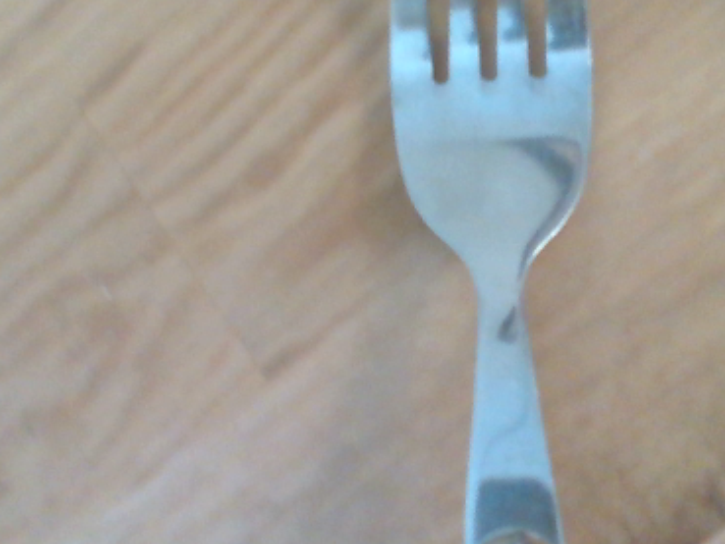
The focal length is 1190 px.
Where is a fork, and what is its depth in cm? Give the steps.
Position in the image: (494, 150)
Endpoints: (411, 200), (576, 200)
Apparent size = 576 - 411 = 165 px
Actual size ≈ 2.2 cm
Depth = focal length · actual size / apparent size = 1190 · 2.2 / 165 = 15.9 cm
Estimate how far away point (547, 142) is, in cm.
16.2
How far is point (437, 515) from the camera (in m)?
0.17
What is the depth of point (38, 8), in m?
0.18
